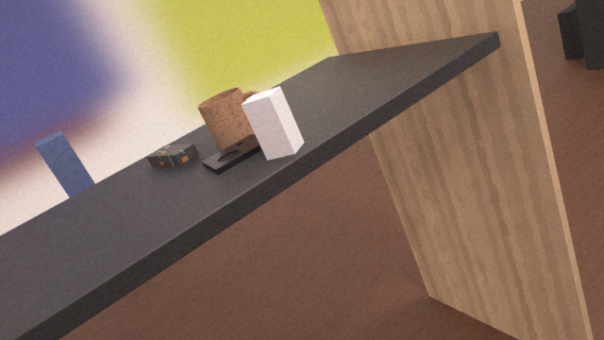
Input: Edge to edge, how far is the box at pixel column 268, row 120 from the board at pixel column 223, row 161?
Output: ~37 millimetres
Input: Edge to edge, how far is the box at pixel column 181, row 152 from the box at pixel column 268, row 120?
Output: ~225 millimetres
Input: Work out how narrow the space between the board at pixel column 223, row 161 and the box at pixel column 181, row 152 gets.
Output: ~82 millimetres
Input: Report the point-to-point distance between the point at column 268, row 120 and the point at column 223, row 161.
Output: ~140 millimetres
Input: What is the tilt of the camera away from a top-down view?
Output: ~69°
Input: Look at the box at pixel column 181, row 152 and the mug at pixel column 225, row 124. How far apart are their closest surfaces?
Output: ~40 millimetres
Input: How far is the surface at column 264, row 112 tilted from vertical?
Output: ~0°
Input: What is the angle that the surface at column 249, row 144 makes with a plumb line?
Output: ~89°
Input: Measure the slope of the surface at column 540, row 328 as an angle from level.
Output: ~90°
